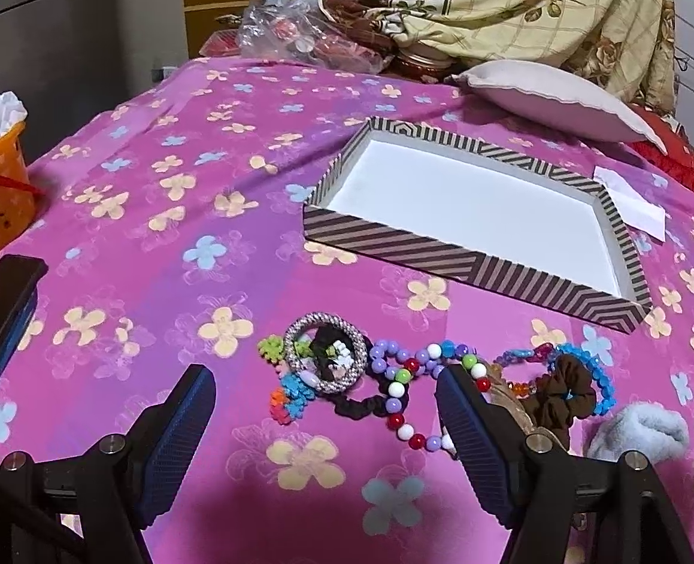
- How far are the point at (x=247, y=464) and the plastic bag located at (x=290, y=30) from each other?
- approximately 101.6 centimeters
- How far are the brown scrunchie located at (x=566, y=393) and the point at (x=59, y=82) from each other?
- approximately 141.9 centimeters
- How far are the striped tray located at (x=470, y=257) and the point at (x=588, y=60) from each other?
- approximately 97.8 centimeters
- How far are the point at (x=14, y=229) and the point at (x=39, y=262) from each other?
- approximately 9.9 centimeters
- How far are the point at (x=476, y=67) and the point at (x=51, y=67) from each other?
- approximately 122.2 centimeters
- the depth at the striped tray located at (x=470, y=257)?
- approximately 27.7 centimeters
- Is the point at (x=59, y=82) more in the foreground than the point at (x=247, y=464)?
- no
